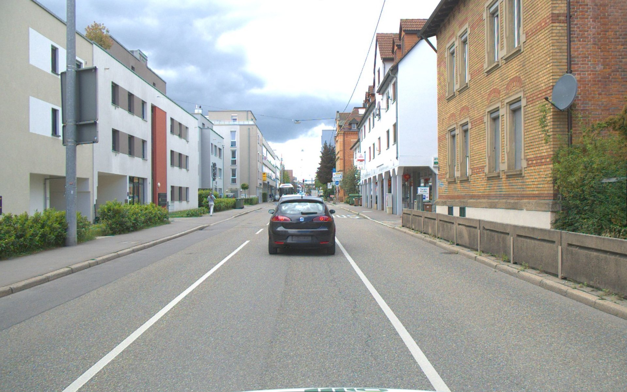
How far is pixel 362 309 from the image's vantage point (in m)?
7.09

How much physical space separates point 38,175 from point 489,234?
22267 mm

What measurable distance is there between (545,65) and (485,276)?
627 centimetres

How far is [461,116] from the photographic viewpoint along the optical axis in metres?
20.6

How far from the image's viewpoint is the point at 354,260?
12.3 meters

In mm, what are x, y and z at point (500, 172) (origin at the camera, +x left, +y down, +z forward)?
(-5682, -615, 16457)

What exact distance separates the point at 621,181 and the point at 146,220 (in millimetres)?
19092

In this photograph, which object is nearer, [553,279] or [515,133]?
[553,279]

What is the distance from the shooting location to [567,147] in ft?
41.9

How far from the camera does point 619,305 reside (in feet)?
23.0

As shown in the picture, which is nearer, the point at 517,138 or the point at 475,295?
the point at 475,295

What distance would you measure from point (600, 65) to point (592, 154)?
2.63m

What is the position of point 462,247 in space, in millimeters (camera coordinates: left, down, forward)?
(-4017, 1441, 14671)

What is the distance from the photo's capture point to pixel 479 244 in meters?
13.5

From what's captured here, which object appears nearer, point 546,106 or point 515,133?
point 546,106

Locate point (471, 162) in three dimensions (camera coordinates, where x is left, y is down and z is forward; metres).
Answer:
(-5.66, -1.07, 19.52)

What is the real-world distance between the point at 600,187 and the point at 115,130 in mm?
28985

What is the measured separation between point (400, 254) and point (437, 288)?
4950 millimetres

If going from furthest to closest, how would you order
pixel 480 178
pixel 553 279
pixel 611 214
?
pixel 480 178
pixel 611 214
pixel 553 279

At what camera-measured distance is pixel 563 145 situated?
1289 centimetres

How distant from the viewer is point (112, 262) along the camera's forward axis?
1301 cm

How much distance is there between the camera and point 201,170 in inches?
2596

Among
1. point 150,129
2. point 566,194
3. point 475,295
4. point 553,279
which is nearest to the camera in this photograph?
point 475,295
